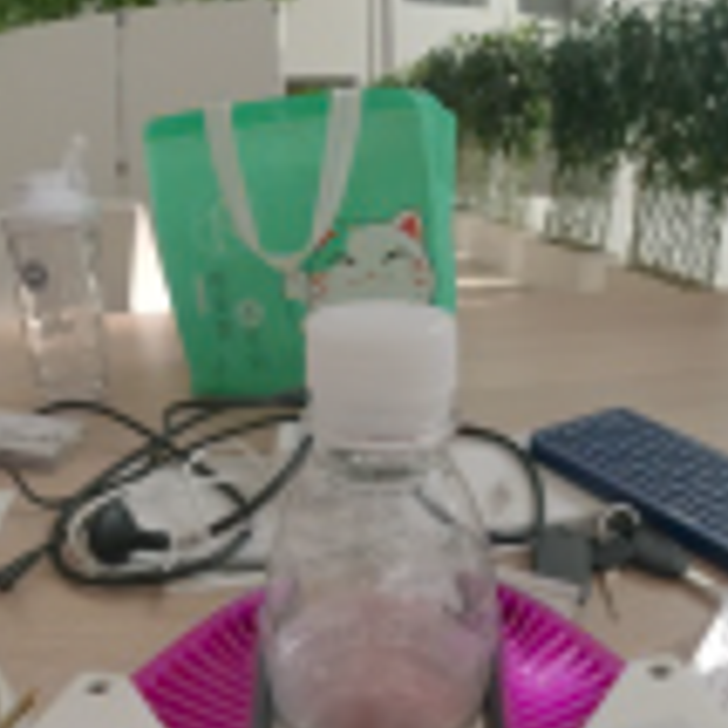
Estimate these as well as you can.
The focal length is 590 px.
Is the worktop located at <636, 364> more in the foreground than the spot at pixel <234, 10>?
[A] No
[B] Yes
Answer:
B
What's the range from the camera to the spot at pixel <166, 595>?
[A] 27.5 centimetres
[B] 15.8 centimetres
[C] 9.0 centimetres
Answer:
A
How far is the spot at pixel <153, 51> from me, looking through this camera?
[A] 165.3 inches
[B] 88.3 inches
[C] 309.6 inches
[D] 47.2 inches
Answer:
B
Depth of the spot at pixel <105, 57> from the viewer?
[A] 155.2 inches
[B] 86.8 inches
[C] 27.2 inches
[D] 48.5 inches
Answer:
B
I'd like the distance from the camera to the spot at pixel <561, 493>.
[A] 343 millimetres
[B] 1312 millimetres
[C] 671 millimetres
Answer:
A
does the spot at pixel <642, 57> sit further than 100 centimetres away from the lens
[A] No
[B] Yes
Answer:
B
